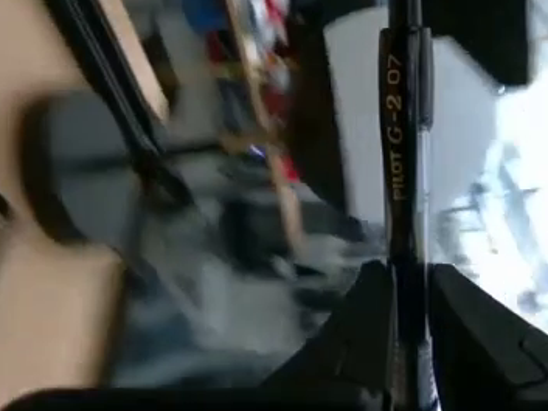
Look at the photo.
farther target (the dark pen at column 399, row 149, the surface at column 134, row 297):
surface at column 134, row 297
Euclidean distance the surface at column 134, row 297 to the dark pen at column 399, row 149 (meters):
0.48
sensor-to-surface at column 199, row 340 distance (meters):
1.65
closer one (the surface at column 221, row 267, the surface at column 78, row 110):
surface at column 78, row 110
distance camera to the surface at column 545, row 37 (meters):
3.76
